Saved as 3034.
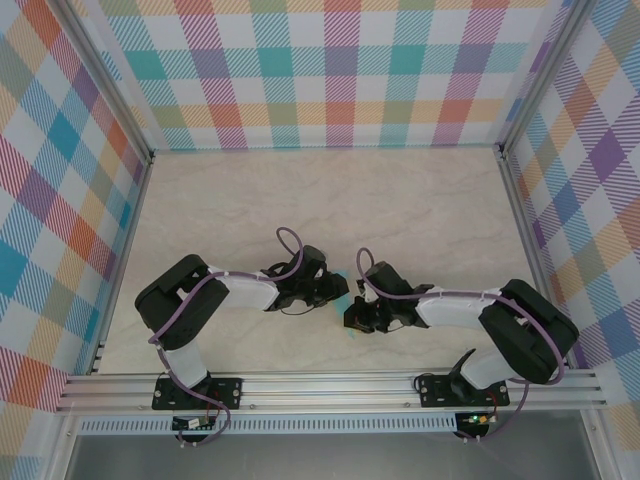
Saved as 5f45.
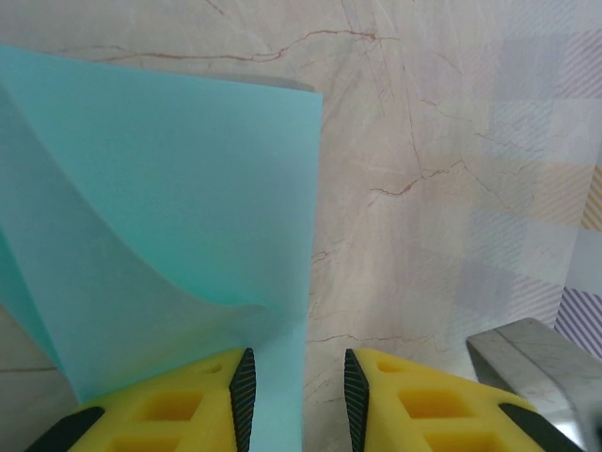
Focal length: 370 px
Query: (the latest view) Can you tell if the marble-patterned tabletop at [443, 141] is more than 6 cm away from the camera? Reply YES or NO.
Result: YES.
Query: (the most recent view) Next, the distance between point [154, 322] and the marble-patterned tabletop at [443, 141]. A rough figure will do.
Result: Estimated: 13 cm.
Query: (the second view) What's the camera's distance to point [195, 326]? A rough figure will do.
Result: Approximately 8 cm.
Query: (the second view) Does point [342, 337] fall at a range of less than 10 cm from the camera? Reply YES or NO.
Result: NO.
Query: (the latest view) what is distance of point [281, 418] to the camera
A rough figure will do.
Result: It's 11 cm away.
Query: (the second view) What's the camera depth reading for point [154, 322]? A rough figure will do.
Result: 7 cm from the camera.
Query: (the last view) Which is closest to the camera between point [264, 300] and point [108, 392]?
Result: Point [108, 392] is closer to the camera.
